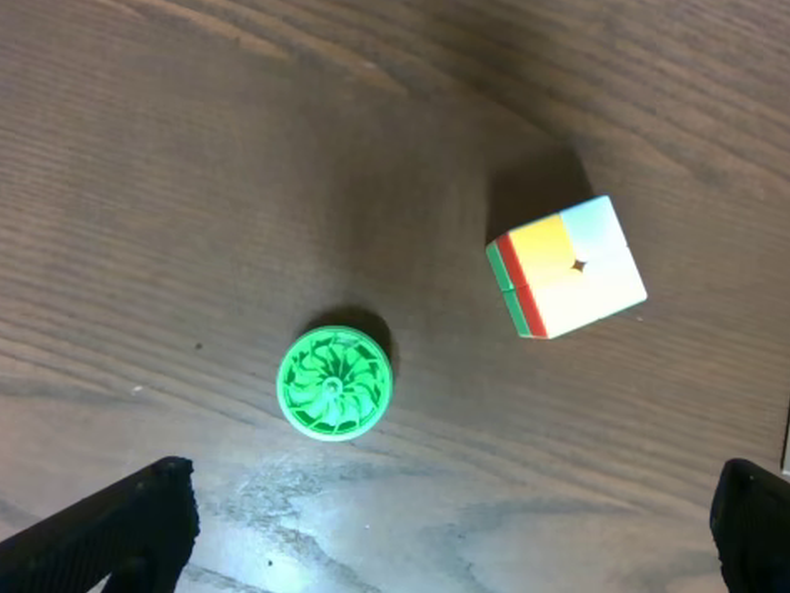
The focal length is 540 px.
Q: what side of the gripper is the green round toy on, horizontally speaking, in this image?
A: Left.
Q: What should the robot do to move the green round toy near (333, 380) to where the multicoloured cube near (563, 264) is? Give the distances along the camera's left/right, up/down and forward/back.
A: 0.100 meters right, 0.051 meters up, 0.009 meters back.
